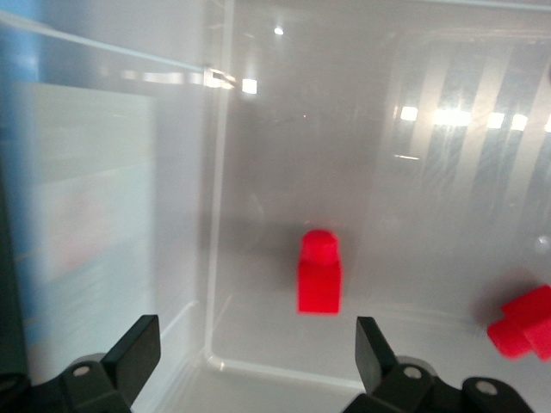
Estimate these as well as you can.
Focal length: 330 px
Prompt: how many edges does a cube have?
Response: a cube has twelve edges.

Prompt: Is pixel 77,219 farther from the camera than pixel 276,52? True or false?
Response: false

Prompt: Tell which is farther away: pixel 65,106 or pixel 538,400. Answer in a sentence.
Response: Pixel 538,400 is more distant.

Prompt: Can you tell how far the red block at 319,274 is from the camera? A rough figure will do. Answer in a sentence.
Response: I'd estimate 23 centimetres.

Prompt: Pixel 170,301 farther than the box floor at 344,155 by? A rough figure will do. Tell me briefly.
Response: Something like 4 centimetres.

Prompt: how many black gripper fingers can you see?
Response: two

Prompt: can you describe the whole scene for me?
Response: the view looks into a smooth plastic container with greyish, shiny surfaces and bright light reflections. two red plastic-looking pieces are inside, one near the middle and one at the right edge. black gripper fingers poke in from the bottom, and there's a blurry blue and pale area on the left.

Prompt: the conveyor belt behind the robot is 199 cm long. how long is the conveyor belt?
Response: 199 cm

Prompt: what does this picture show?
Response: a black gripper is reaching into a shiny, see-through plastic bin with red pieces in it.

